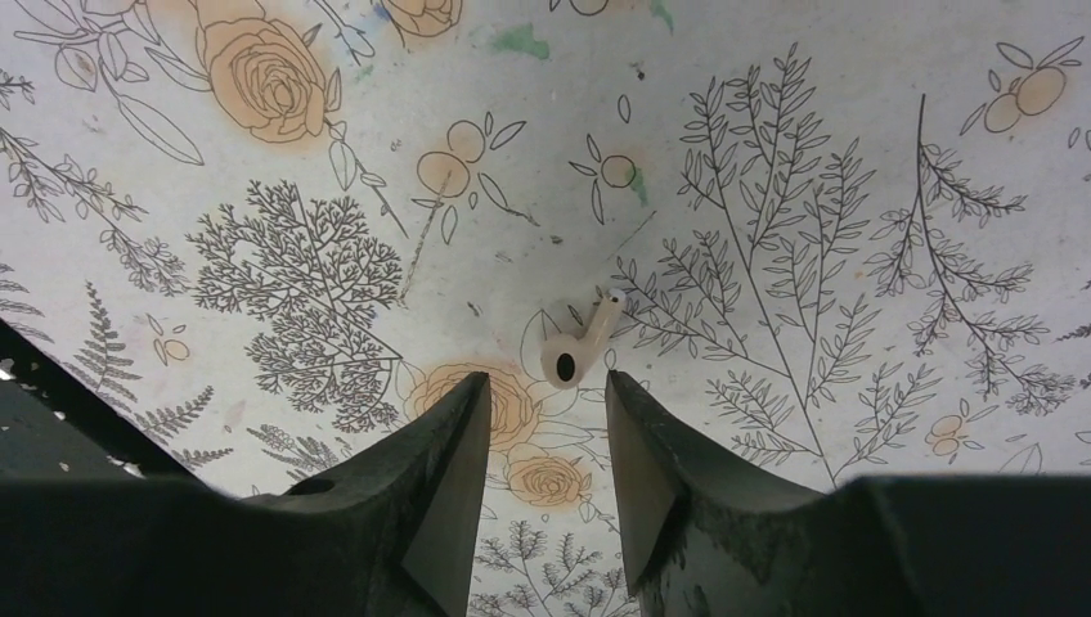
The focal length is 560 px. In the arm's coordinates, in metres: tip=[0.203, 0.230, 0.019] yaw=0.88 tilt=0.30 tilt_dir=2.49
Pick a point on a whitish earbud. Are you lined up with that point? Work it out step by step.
Whitish earbud: pixel (568, 348)
Where the gripper would land: (548, 349)
Offset right in the image ~ 0.006 m
Offset up in the image ~ -0.001 m
Image right, in the arm's axes = (cos(yaw), sin(yaw)) = (cos(0.88), sin(0.88)) = (0.637, 0.771)
Image up, in the arm's axes = (-sin(yaw), cos(yaw)) = (-0.771, 0.637)
Move = offset right * image right + offset up * image up = 0.006 * (0.637, 0.771) + (-0.001) * (-0.771, 0.637) = (0.005, 0.004) m
Goal = tip + move = (0.203, 0.230) + (0.005, 0.004) = (0.208, 0.234) m
Length of the move = sqrt(0.005**2 + 0.004**2) = 0.006 m
Lined up (within 0.02 m)? 0.006 < 0.02, so yes
